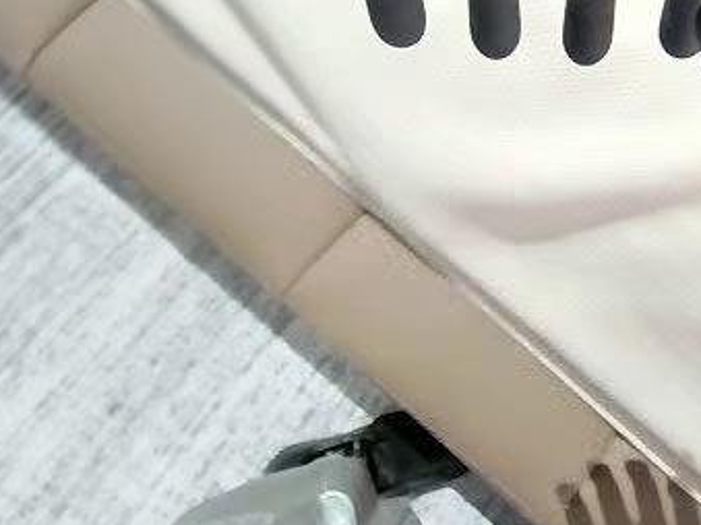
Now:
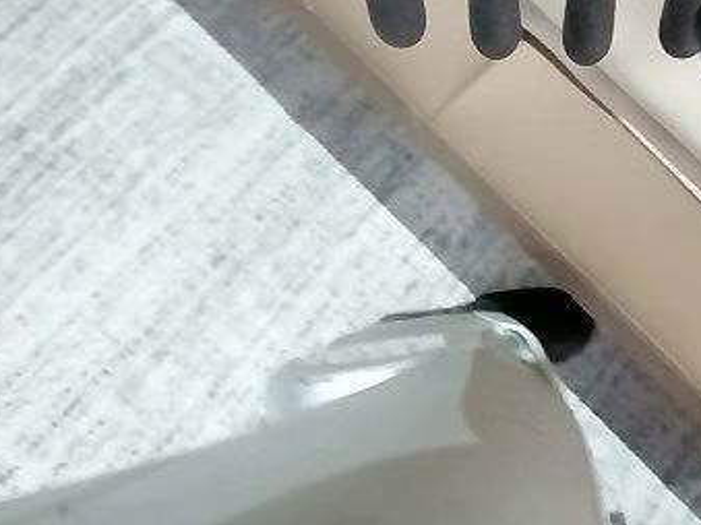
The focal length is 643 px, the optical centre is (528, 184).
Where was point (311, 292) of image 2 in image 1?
[207, 432]
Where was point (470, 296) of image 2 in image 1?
[368, 419]
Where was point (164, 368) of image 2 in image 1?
[63, 523]
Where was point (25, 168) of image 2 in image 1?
out of view
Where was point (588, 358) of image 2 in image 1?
hidden
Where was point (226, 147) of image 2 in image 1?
[121, 295]
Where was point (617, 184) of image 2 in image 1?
[456, 344]
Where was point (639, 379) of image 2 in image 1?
hidden
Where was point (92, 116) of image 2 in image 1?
out of view
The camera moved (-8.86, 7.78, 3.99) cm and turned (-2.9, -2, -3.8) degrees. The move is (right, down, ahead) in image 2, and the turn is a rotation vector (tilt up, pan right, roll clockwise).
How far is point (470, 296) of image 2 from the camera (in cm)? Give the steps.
Match in image 1: (368, 419)
Lens distortion: small
Corrected for the turn = (368, 419) rotated by (2.9, 2, 3.8) degrees = (380, 371)
Shift in x = 380 - 470 = -90 px
Pixels from centre = 380 - 528 = -148 px
Depth = (focal length · move right - pixels from centre · move ahead) / shift = (643 · (-8.86) - (-148) · 3.99) / (-90) = (-5696.98 - (-590.52)) / (-90) = -5106.46 / (-90) = 56.7 cm
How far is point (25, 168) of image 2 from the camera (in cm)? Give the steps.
Match in image 1: out of view, so can't triangulate
Depth ≈ 53.1 cm
